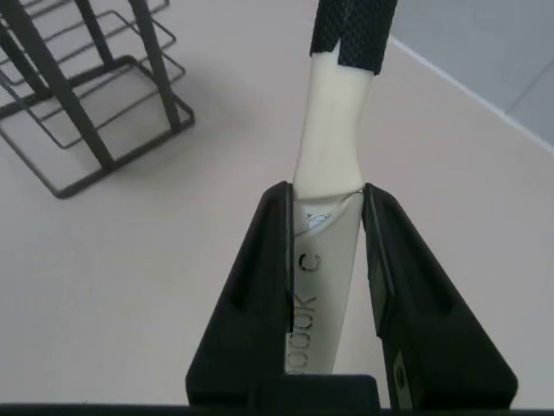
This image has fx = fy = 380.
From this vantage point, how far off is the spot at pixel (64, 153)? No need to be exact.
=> 15in
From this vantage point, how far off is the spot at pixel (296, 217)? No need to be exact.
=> 5in
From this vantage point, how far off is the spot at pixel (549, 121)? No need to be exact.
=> 17in
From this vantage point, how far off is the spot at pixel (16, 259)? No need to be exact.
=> 13in
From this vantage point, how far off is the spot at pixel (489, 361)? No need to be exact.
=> 3in
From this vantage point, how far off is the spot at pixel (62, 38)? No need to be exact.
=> 19in
